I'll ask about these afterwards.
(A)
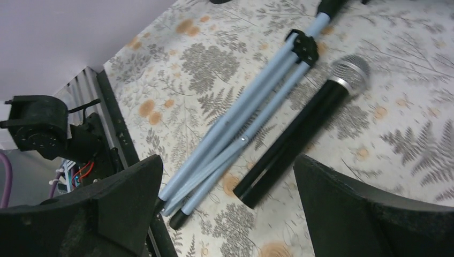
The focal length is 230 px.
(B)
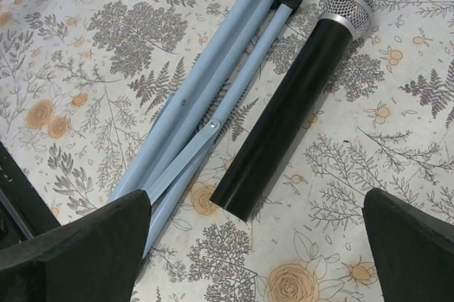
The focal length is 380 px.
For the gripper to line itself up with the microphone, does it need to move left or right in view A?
Right
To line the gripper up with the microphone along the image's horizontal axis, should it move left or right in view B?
Right
